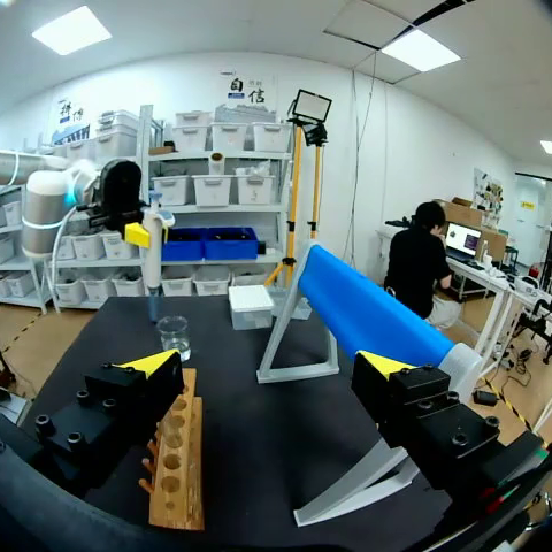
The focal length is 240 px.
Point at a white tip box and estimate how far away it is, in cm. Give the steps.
Position in the image: (250, 301)
Edges: (230, 308), (272, 306)
Size in pixels = √((272 - 230)² + (308 - 306)²) = 42 px
Real size ≈ 10.5 cm
Depth = focal length · real size / size in pixels = 240 · 10.5 / 42 = 60.0 cm
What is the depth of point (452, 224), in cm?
162.7
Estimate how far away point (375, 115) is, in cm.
220.2
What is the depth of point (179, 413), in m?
0.255
